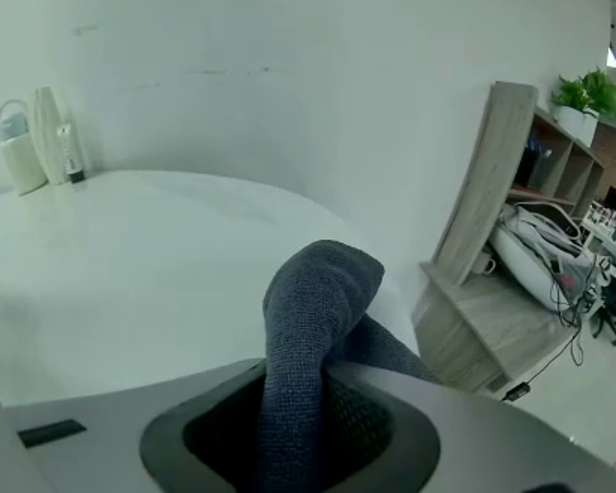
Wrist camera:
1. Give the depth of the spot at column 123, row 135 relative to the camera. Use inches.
About 14.5 in from the camera.
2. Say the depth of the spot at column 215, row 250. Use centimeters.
It's 19.9 cm away.
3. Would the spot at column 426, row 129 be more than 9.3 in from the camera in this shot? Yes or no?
yes
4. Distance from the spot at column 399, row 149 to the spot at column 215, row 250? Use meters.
About 0.515 m, straight-line.
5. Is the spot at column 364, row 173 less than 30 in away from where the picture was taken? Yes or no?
yes
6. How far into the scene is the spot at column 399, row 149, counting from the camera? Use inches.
The camera is 20.6 in from the spot at column 399, row 149.
